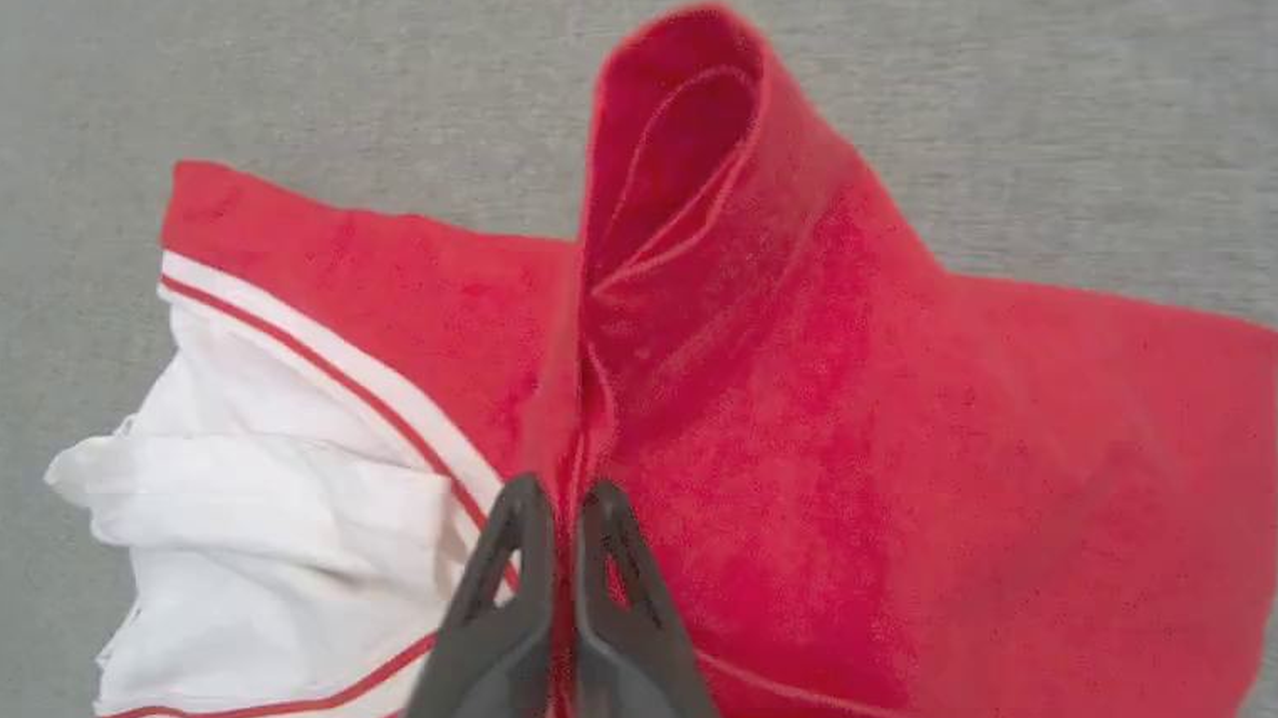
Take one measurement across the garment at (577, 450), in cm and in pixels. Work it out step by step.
Real size ~ 27.2 cm
Edge pixels: (170, 322), (1258, 664)
Apparent size = sqrt((1258 - 170)**2 + (664 - 322)**2) = 1140 px
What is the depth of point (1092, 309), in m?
0.163
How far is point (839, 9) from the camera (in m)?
0.208
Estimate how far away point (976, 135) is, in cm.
18.7
